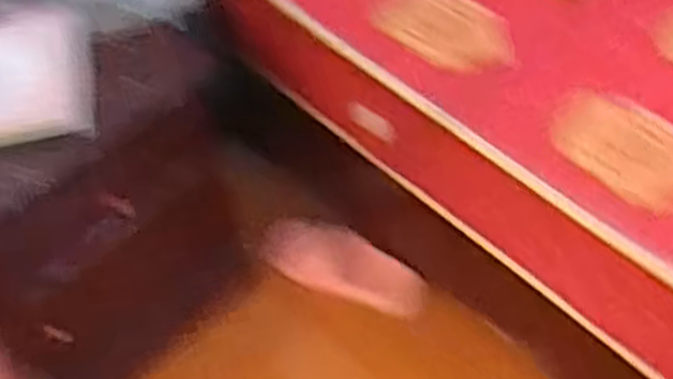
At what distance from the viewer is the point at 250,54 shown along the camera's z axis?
118.2 centimetres

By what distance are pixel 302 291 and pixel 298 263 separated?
2.05 inches

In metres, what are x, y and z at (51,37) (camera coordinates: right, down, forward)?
(-0.358, -0.192, 1.063)

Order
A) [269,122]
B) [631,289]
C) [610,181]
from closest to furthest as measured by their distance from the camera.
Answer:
[610,181]
[631,289]
[269,122]

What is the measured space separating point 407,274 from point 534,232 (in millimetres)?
304

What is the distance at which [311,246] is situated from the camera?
137.7 centimetres

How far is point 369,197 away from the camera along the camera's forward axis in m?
1.33

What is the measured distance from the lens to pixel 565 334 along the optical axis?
4.410 feet

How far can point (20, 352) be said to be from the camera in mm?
1309

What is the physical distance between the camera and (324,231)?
1367 millimetres

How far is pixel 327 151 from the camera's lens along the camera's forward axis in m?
1.28

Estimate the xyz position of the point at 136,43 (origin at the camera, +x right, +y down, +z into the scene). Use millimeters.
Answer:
(-264, -193, 1113)

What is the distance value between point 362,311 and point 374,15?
0.53 m

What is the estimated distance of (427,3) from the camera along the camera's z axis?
1.10m

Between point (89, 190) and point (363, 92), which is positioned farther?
point (363, 92)

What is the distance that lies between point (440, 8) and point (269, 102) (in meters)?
0.29

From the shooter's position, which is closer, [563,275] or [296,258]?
[563,275]

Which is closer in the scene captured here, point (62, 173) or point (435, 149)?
point (62, 173)

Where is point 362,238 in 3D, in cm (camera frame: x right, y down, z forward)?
(4.3, 8.0, 137.0)

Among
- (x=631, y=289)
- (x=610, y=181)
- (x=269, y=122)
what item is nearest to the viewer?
(x=610, y=181)

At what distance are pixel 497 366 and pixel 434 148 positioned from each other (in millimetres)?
455

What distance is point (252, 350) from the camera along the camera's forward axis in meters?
1.41

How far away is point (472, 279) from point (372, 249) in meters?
0.17
